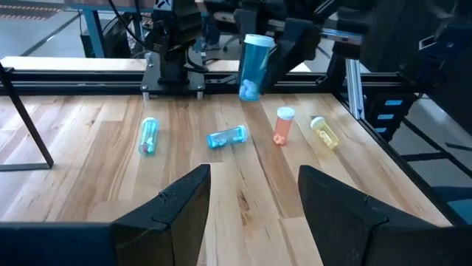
The forward offset of the white cap @ (258,40) from the gripper's fingertips along the gripper's axis is 10.3 cm.
The pink bottle lies ahead of the gripper tips, along the gripper axis, by 25.7 cm.
The off-center distance of the pink bottle from the gripper centerline is 6.2 cm to the right.
